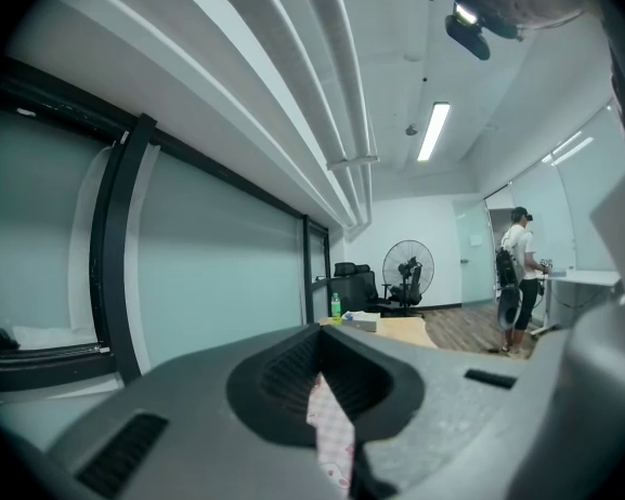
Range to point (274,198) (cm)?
133.5 cm
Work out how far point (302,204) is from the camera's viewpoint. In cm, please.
153.8 cm
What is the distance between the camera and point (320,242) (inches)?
99.3 in
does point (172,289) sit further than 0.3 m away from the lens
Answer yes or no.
Yes
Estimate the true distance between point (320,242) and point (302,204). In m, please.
1.062 m
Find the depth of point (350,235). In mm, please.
3533 mm
